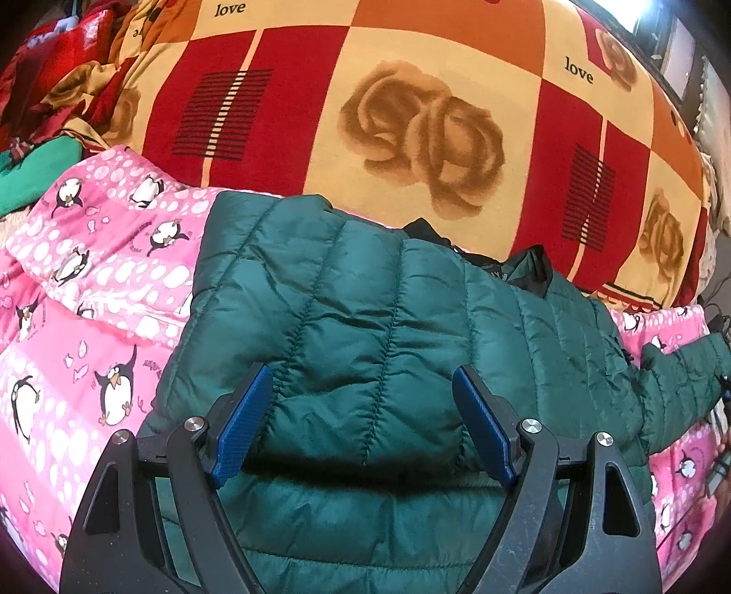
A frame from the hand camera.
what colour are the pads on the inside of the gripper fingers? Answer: blue
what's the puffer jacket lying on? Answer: The jacket is lying on a pink sheet with a penguin print.
Distance from pixel <289, 157> to the dark green quilted puffer jacket at <366, 310> in millimeters? Answer: 237mm
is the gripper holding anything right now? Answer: no, fingers are open and empty
